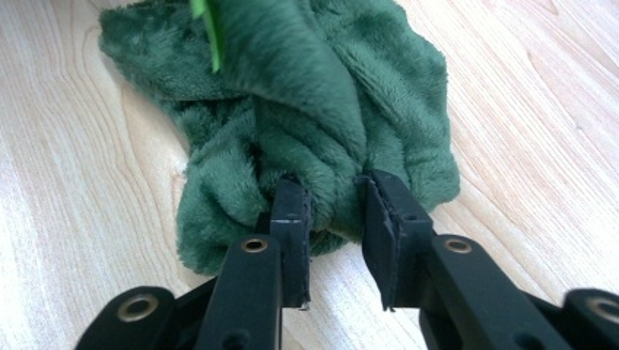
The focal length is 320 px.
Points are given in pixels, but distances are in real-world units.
Give me the direct distance from point (75, 89) to point (100, 330). 145 millimeters.
Give me the direct distance from point (375, 115) to point (510, 111). 111 millimeters.
Give me the direct distance from point (170, 133) to point (513, 35). 226 millimeters.
Compute the depth of point (396, 99) in camera coordinates. 123 millimeters.
Camera-to-point (75, 89) range? 152 millimeters.
how far away is point (375, 115) from the camera in this shot 127 millimeters.
Checking: how far is point (510, 111) from my camera right now? 187 millimeters.
